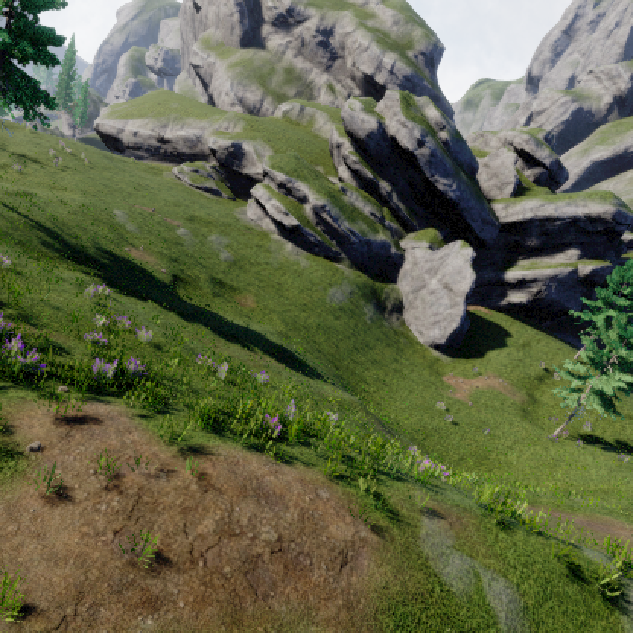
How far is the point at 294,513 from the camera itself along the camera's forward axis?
9.46m

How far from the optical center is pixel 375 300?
139 feet

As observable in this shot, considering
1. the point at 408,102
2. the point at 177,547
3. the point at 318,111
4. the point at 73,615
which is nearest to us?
the point at 73,615

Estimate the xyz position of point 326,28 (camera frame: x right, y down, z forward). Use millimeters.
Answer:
(1119, -38892, 66761)

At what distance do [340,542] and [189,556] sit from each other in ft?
9.73

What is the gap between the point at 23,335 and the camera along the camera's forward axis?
12.9 meters

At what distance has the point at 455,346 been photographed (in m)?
42.5

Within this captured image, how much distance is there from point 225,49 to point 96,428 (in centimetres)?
7235

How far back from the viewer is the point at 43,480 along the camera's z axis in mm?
7812

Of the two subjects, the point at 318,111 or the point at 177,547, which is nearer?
the point at 177,547

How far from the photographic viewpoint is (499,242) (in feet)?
162

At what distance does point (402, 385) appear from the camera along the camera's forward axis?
1363 inches

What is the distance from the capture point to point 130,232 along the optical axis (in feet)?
100

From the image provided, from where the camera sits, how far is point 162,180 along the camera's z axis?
44306 millimetres

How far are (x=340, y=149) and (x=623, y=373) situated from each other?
102 ft

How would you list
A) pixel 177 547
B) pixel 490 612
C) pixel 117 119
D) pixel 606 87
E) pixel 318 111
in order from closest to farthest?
pixel 177 547 → pixel 490 612 → pixel 117 119 → pixel 318 111 → pixel 606 87

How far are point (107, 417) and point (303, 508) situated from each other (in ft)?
15.3

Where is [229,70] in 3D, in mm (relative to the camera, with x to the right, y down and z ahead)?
(-11937, -32992, 65399)

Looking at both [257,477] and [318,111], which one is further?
[318,111]

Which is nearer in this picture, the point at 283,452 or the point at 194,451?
the point at 194,451

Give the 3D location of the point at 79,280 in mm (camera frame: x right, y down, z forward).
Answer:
(-9942, -1493, 19764)

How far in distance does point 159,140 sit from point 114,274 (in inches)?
1301

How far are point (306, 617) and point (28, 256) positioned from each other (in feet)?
63.8
